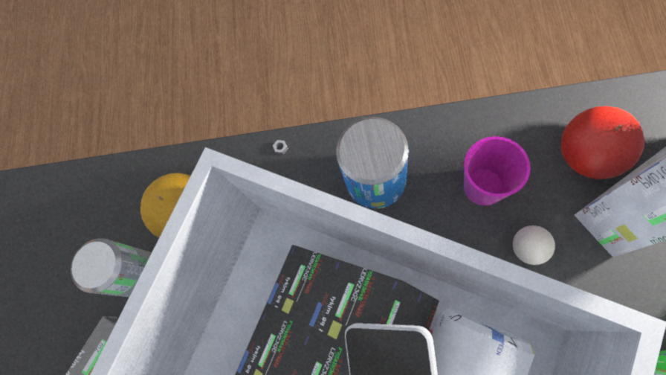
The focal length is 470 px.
Note to self: check how much farther the spot at [546, 75] is from the camera than the ball seen at [534, 245]. Answer in cm. Round it. Leave out the unit.
82
Judging by depth only, is the cup seen at [494, 170] nearer to the viewer than the can seen at [373, 161]? Reply YES or NO.
NO
Let me know the depth of the spot at [325, 262]. Answer in cm. Round it. Leave out the unit.
47
Work out how far the ball seen at [534, 245] is from the spot at [571, 78]. Answer in cm. Round it. Leave out the unit.
99
Which one is deeper in the image, the spot at [338, 308] or the spot at [571, 78]?
spot at [571, 78]
Let me know the depth of the spot at [137, 286]. Answer in cm. Round it. Leave out the unit.
41
How much distance separates the camera from the spot at [285, 367] in cm? Round it. Leave out the unit.
45
What depth would a depth sensor at the camera report for the spot at [131, 220] in cm? Round it. Leave out the unit.
61
